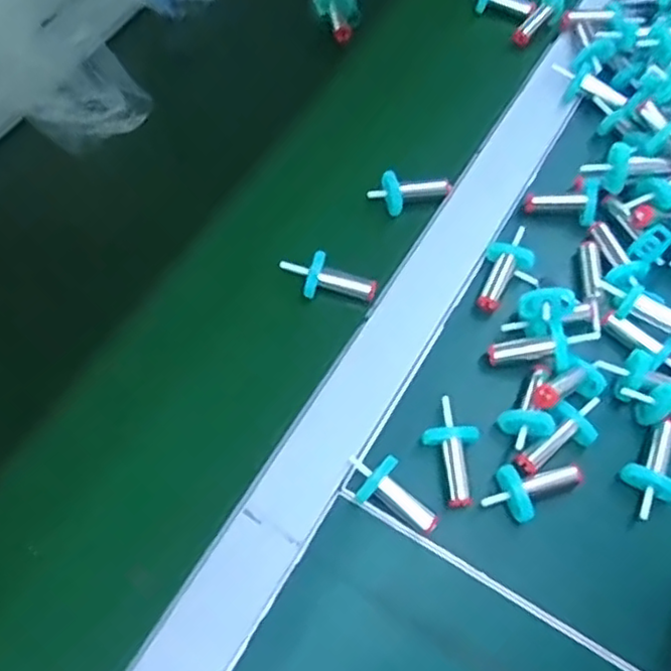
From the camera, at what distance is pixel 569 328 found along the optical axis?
0.427 metres

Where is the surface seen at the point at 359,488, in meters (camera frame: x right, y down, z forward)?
(0.013, 0.088, 0.374)

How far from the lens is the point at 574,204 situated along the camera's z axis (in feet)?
1.504

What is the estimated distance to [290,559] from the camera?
1.175ft

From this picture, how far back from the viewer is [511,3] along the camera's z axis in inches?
22.07

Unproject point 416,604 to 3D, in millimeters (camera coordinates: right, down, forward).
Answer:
(50, 167, 403)

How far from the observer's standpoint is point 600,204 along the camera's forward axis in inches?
18.56

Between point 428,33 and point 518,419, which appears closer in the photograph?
point 518,419

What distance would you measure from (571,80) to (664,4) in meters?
0.109

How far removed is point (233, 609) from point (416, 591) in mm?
118

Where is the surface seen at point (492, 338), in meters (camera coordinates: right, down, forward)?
(0.101, 0.002, 0.429)

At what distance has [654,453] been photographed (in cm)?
39.7

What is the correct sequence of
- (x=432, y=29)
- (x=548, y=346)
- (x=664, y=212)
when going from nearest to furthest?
(x=548, y=346), (x=664, y=212), (x=432, y=29)

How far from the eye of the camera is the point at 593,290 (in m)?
0.433

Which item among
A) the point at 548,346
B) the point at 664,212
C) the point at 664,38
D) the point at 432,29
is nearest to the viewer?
the point at 548,346

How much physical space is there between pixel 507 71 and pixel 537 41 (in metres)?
0.032

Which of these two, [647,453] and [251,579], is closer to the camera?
[251,579]

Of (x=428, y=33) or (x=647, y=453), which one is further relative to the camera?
(x=428, y=33)

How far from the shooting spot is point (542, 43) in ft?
1.882

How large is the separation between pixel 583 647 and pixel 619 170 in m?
0.299

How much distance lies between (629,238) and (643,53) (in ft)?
0.511

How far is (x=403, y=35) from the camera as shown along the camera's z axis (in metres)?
0.575

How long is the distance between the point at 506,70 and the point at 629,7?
0.102 metres
